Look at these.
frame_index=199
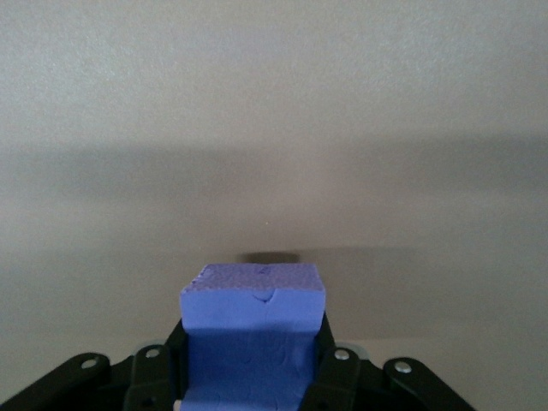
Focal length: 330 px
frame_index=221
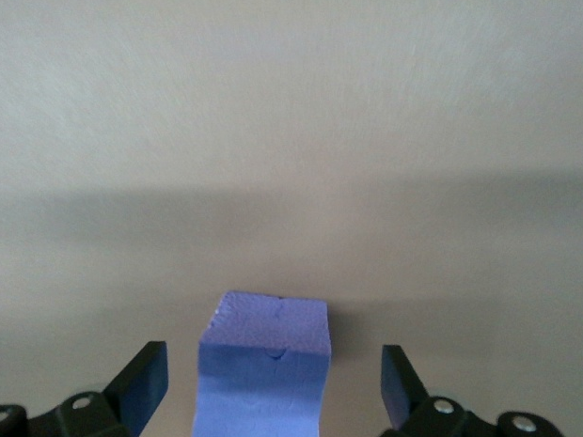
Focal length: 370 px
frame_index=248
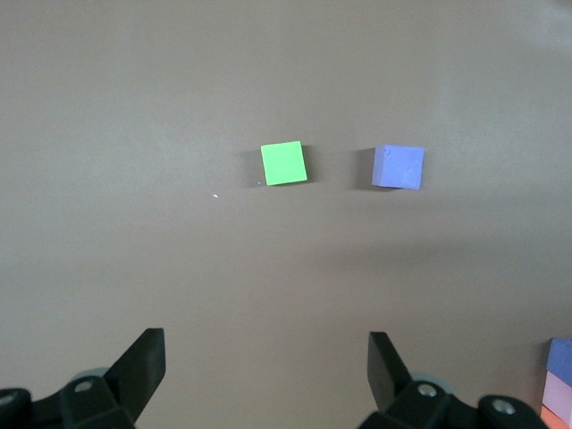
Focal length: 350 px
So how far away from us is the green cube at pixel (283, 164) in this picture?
about 0.512m
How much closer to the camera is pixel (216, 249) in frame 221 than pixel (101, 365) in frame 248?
0.407m
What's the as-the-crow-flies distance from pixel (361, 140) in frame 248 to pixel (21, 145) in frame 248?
about 0.562m
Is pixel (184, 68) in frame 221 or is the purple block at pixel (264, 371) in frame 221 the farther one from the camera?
pixel (184, 68) in frame 221
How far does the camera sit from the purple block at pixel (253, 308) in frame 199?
about 0.129m
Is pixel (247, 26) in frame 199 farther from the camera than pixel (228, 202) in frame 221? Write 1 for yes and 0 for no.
0
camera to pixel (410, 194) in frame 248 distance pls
about 0.579m
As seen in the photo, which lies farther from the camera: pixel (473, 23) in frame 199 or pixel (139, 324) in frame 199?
pixel (139, 324) in frame 199
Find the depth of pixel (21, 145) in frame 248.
about 0.567m
